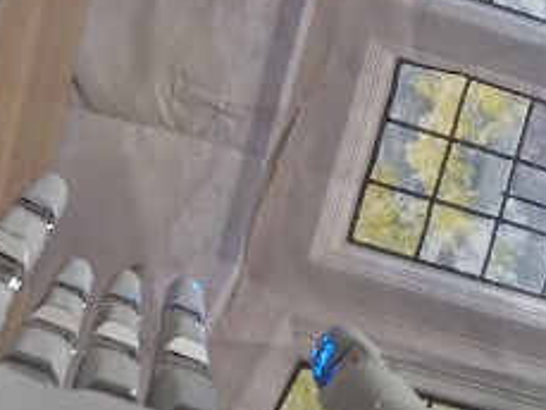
depth reading for pixel (451, 399): 571mm.
lens-to-pixel (482, 277) distance: 577mm.
pixel (339, 129) distance from viewpoint: 539mm.
true distance pixel (337, 60) to pixel (482, 277): 241mm.
estimated depth of pixel (337, 60): 540mm.
pixel (494, 222)–pixel (389, 153) distance: 122mm.
pixel (494, 222) distance to camera: 580mm.
